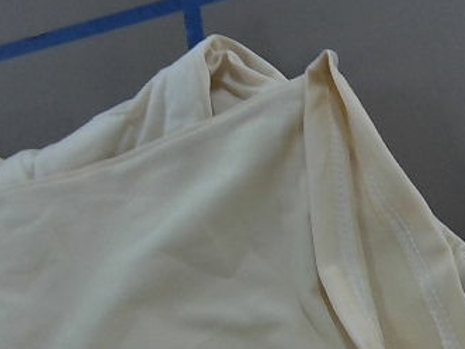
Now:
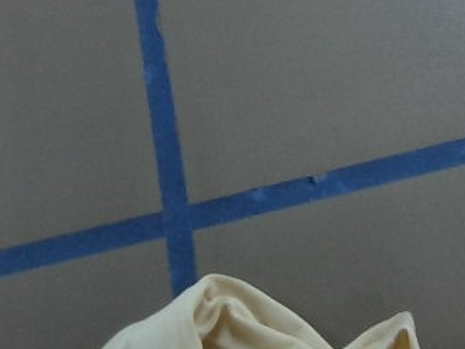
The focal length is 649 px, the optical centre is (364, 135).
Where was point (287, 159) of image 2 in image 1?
out of view
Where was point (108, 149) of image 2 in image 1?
out of view
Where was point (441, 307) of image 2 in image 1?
[357, 45]
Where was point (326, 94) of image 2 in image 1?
out of view
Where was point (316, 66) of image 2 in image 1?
out of view
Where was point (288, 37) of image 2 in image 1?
out of view
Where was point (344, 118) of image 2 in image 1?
out of view
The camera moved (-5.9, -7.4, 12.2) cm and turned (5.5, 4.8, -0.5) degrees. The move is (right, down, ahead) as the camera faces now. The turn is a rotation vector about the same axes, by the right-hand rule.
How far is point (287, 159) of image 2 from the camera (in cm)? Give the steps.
Same point in image 1: out of view, so can't triangulate
Depth by eye ≈ 24.7 cm
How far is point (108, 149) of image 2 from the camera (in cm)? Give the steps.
Same point in image 1: out of view, so can't triangulate
Depth by eye ≈ 25.4 cm
